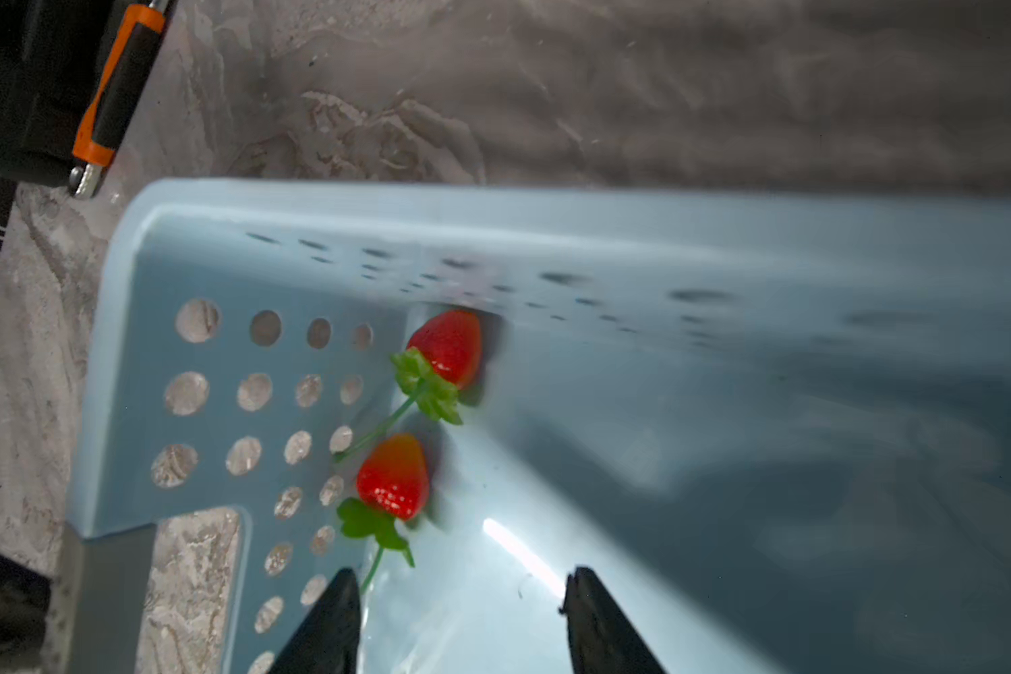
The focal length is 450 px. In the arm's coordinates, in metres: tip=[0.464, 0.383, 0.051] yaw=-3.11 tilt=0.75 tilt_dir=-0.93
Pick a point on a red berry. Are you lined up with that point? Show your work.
Red berry: pixel (393, 486)
Spot straight below the gripper: (534, 551)
Error right in the picture ≈ -0.039 m
Error up in the picture ≈ 0.015 m
Picture right, in the arm's axes = (cos(yaw), sin(yaw)) = (cos(-3.11), sin(-3.11)) = (-1.000, -0.032)
Picture up, in the arm's axes = (-sin(yaw), cos(yaw)) = (0.032, -1.000)
Move = error right × picture right + error up × picture up = -0.039 × (-1.000, -0.032) + 0.015 × (0.032, -1.000) = (0.039, -0.014) m
Goal = tip + move = (0.464, 0.383) + (0.039, -0.014) = (0.503, 0.369) m
Length of the move = √(0.039² + (-0.014)²) = 0.041 m
Lined up (within 0.02 m)? 0.041 ≥ 0.02, so no
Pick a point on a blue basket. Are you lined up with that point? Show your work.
Blue basket: pixel (798, 415)
Spot straight below the gripper: (534, 551)
Error right in the picture ≈ 0.062 m
Error up in the picture ≈ 0.036 m
Picture right, in the arm's axes = (cos(yaw), sin(yaw)) = (cos(-3.11), sin(-3.11)) = (-1.000, -0.032)
Picture up, in the arm's axes = (-sin(yaw), cos(yaw)) = (0.032, -1.000)
Move = error right × picture right + error up × picture up = 0.062 × (-1.000, -0.032) + 0.036 × (0.032, -1.000) = (-0.061, -0.038) m
Goal = tip + move = (0.464, 0.383) + (-0.061, -0.038) = (0.403, 0.345) m
Length of the move = √((-0.061)² + (-0.038)²) = 0.072 m
Lined up (within 0.02 m)? 0.072 ≥ 0.02, so no
